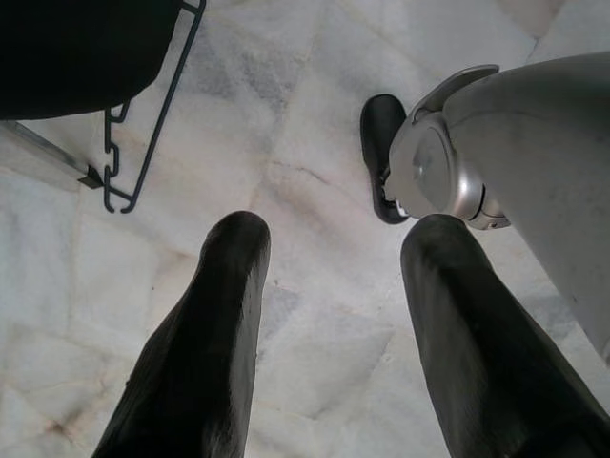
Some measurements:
What distance separates point (39, 155) from the camera? In inches, please. Roughly is fine. About 21 inches.
What distance separates point (216, 73) from the camera? In inches, please. Roughly is fine. About 22 inches.
What distance separates point (488, 211) from the camera? In inches, please. Roughly is fine. About 9 inches.
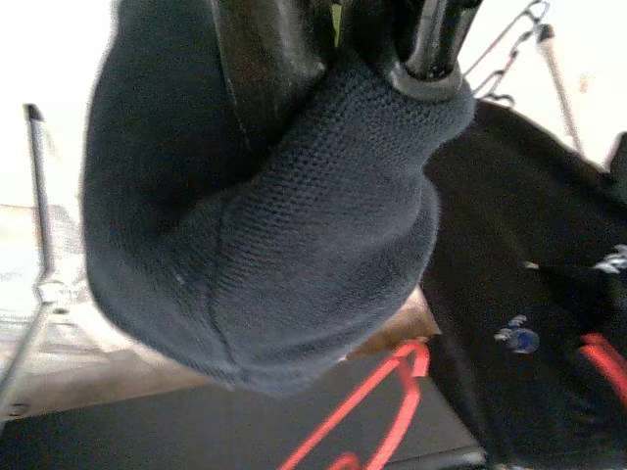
What distance separates point (595, 395) from the camera? In inches, please. Roughly is fine. About 17 inches.
What distance separates point (545, 42) from the camera? In inches, please. Roughly is fine. About 34 inches.
What distance separates point (607, 411) from the camera? In inches, please. Roughly is fine. About 17 inches.
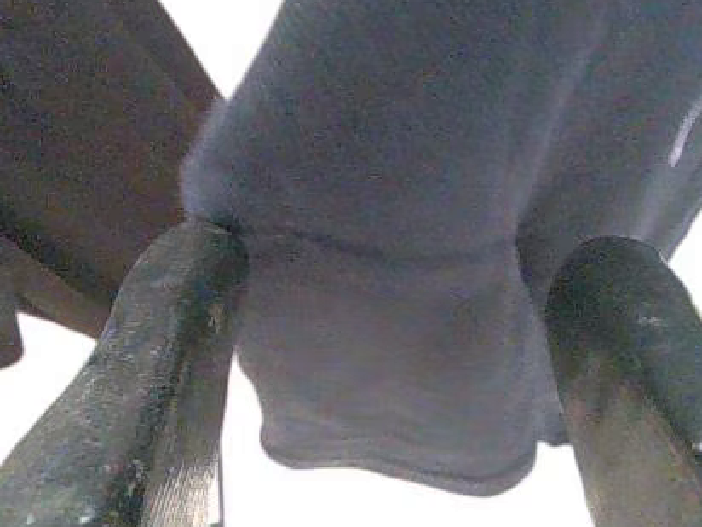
What distance separates point (409, 212) from the camera? In inches, please. Roughly is fine. About 4 inches.
What distance separates point (346, 439) from the camera? In inches, please. Roughly is fine. About 7 inches.
What distance separates point (322, 253) from the camera? In inches, please. Roughly is fine. About 4 inches.
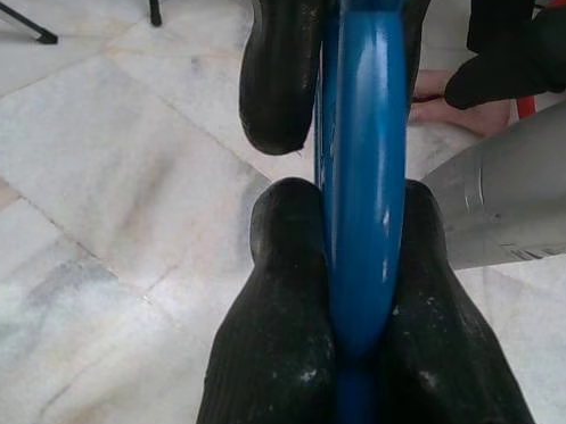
What distance separates point (555, 393) from the camera? In inches, please. Roughly is fine. About 32 inches.
What distance separates point (78, 279) from the camera? In inches, please. Roughly is fine. About 32 inches.
What distance separates point (521, 340) from the camera? In inches, please. Roughly is fine. About 33 inches.
